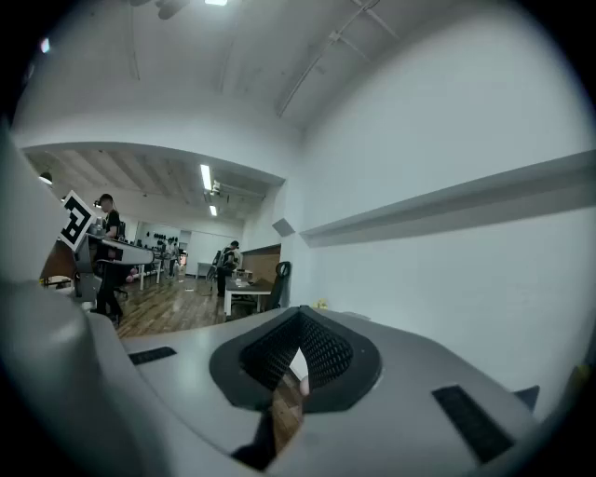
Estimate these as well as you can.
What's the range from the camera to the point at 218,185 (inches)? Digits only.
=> 117.0
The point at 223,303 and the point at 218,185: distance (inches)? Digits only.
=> 109.9
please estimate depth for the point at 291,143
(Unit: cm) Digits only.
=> 170.3
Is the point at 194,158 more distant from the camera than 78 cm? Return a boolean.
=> True
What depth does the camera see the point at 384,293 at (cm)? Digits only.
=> 74.7
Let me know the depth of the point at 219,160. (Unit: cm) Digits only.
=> 127.8
